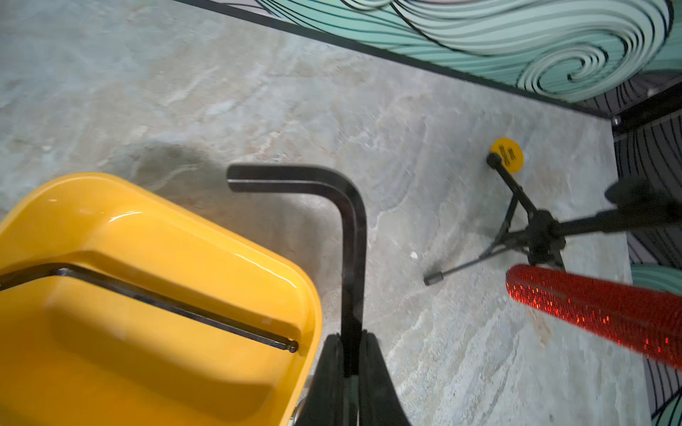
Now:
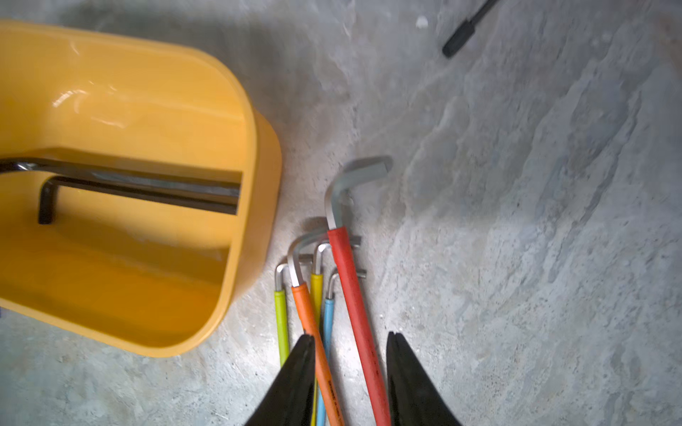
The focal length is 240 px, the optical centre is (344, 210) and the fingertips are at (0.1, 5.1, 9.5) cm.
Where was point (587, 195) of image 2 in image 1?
[491, 396]
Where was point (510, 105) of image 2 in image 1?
[456, 324]
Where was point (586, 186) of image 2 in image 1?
[491, 389]
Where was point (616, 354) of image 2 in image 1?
out of view
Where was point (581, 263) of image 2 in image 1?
out of view
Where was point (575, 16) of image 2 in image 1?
[491, 281]
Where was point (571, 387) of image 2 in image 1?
out of view
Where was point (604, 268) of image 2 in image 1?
out of view
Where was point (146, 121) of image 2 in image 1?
[195, 254]
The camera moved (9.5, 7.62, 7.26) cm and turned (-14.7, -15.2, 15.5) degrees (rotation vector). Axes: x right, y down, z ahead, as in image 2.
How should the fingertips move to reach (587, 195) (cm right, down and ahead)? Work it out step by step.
In image 1: (491, 396)
Lens distortion: small, but non-square pixels can throw off triangulation
Depth ≈ 16.6 cm
Right of the camera = (x - centre x) · depth / focal length = (587 - 344) · 16.6 / 240 = 16.8 cm
Down from the camera = (y - centre y) · depth / focal length = (195 - 210) · 16.6 / 240 = -1.0 cm
Offset = (right, down, depth) - fingertips = (16.8, -1.0, 16.6) - (0.1, 5.1, 9.5) = (16.7, -6.1, 7.1) cm
Between the fingers? no
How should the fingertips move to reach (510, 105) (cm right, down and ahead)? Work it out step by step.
In image 1: (456, 324)
Lens distortion: small, but non-square pixels can throw off triangulation
Depth ≈ 16.9 cm
Right of the camera ≈ 11.7 cm
Down from the camera ≈ -6.9 cm
Offset = (right, down, depth) - fingertips = (11.7, -6.9, 16.9) - (0.1, 5.1, 9.5) = (11.6, -12.0, 7.4) cm
Between the fingers? no
